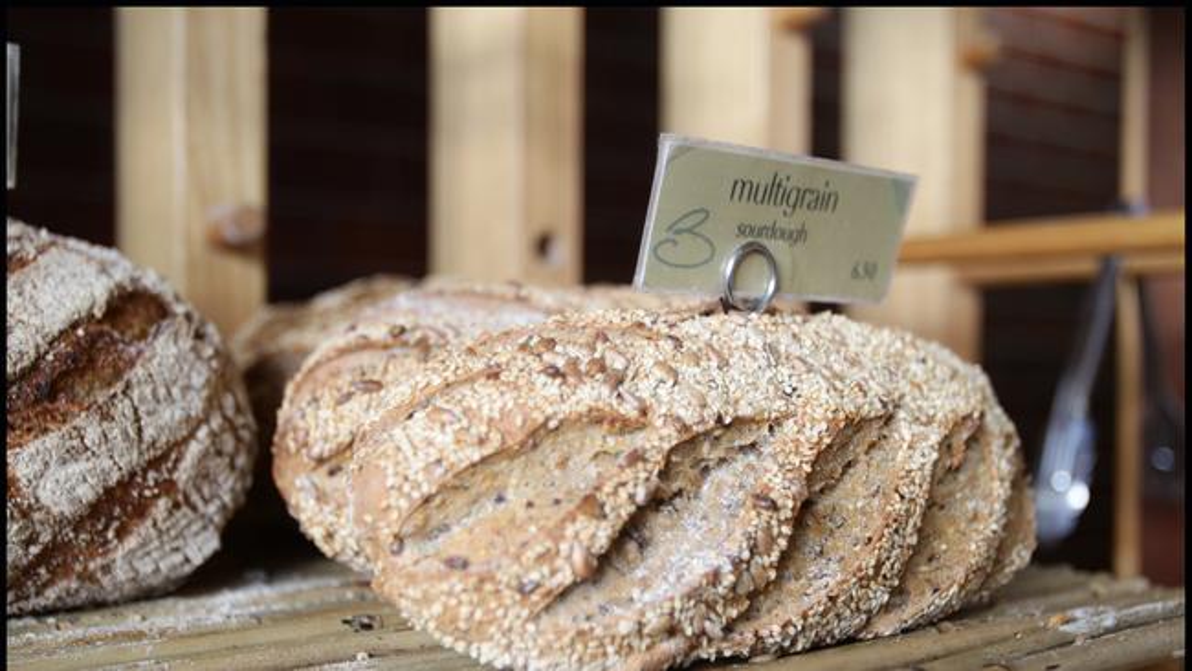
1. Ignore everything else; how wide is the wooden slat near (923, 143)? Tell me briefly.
Around 7.9 centimeters, I'd say.
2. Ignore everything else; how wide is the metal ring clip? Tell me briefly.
Around 1.9 centimeters, I'd say.
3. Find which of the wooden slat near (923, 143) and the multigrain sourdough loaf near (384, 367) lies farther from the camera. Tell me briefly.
Farther: the wooden slat
